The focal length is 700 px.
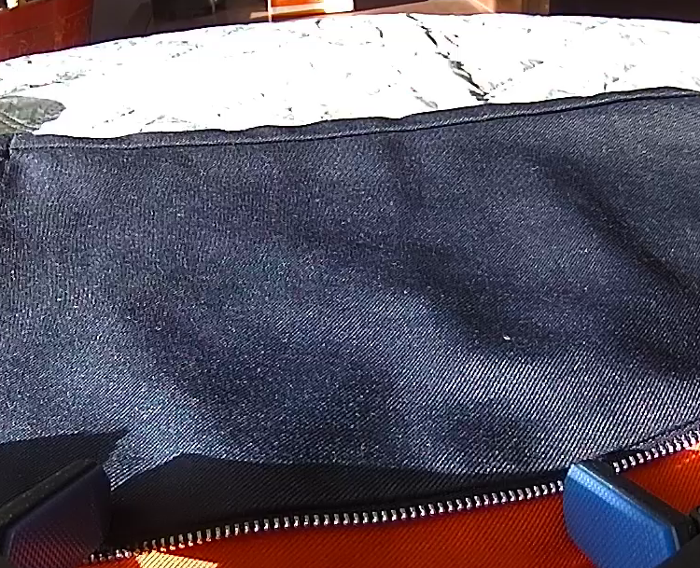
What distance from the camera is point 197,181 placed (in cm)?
26.7

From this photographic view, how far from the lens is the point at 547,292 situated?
0.681 ft

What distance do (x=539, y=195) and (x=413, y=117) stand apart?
80 mm

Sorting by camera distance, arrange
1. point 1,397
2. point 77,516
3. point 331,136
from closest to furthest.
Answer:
1. point 77,516
2. point 1,397
3. point 331,136

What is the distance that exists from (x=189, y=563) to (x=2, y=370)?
9.3 cm

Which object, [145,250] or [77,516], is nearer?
[77,516]

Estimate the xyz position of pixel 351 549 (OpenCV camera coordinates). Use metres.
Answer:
(0.000, 0.054, 0.135)

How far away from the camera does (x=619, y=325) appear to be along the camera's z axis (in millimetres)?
190

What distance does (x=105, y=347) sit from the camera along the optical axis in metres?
0.193

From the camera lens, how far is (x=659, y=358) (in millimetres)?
175

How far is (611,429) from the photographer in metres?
0.157

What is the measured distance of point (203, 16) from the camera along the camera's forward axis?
103.2cm

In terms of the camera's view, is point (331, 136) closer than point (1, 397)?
No

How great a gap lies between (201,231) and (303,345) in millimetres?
73

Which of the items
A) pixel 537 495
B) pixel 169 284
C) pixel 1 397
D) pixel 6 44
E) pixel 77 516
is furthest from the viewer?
pixel 6 44

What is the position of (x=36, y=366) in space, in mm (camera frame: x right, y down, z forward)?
(-91, 23, 187)

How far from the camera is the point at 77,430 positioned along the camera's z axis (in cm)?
16.7

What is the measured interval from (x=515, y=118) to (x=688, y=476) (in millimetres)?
200

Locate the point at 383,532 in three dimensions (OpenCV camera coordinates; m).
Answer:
(0.007, 0.052, 0.138)

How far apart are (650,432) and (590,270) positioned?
7.4 centimetres

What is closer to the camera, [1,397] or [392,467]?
[392,467]

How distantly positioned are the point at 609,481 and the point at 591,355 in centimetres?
6.1

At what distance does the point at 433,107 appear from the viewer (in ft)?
1.141
